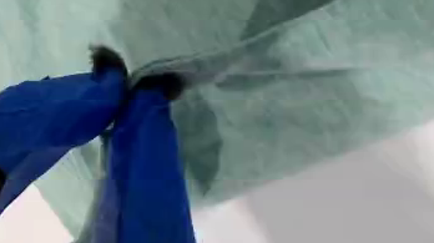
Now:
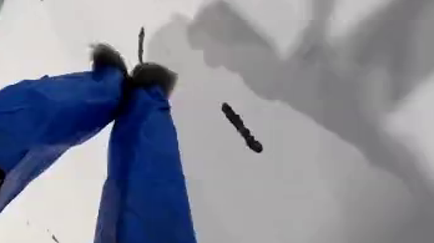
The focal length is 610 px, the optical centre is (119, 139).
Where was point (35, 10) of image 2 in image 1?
out of view
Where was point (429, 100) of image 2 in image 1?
out of view
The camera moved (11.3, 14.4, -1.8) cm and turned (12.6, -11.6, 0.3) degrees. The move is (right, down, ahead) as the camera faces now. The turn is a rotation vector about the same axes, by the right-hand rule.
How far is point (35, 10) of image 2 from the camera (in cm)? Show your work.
Match in image 1: out of view, so can't triangulate
Depth by eye ≈ 22.2 cm
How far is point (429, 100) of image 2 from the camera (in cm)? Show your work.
Match in image 1: out of view, so can't triangulate
Depth by eye ≈ 13.4 cm
